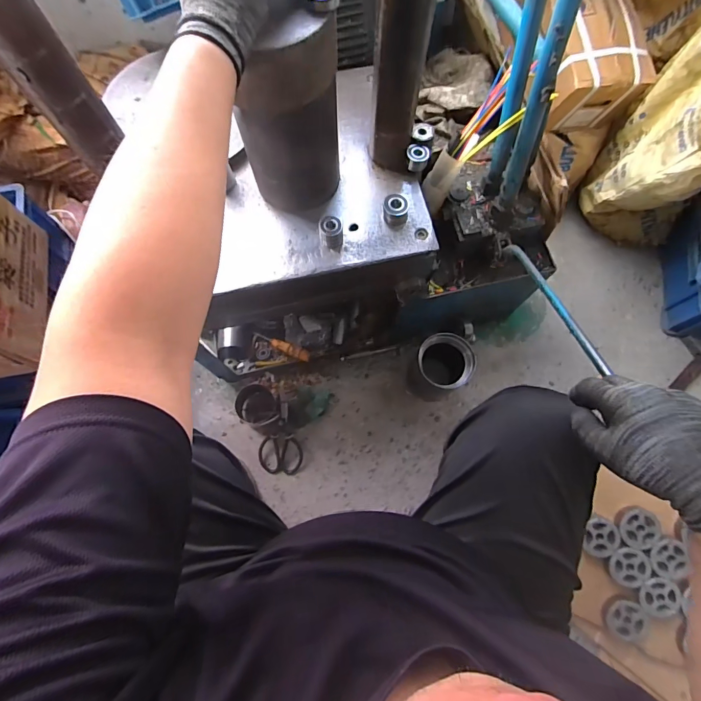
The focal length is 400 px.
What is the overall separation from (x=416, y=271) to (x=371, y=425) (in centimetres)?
44.3

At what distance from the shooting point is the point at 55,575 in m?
0.181

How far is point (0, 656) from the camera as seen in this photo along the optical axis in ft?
0.517

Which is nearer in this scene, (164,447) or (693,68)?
(164,447)

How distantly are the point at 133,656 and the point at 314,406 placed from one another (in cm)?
77.1

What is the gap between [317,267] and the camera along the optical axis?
589 mm

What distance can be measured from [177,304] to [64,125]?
37.2 centimetres

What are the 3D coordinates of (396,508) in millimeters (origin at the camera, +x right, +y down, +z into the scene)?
(106, 362, 909)

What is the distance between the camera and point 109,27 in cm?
93.6

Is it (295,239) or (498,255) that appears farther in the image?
(498,255)

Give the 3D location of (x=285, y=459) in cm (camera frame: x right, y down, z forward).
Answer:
(-15.1, 25.3, 92.3)

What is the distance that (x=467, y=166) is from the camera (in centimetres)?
76.2

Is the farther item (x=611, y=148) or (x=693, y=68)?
(x=611, y=148)

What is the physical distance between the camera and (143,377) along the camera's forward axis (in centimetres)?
24.3

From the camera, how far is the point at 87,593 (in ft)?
0.595

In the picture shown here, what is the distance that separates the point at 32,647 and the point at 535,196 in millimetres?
844

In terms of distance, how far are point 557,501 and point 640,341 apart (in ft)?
2.685

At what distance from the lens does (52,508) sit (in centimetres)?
19.2

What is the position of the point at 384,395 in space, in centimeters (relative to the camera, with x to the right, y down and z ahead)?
(8.5, 11.0, 97.5)

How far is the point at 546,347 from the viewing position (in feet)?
3.408

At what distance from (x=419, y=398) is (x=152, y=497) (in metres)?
0.814

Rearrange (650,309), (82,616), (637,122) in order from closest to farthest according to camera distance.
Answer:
(82,616)
(637,122)
(650,309)

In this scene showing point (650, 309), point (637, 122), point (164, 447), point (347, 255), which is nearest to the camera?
point (164, 447)
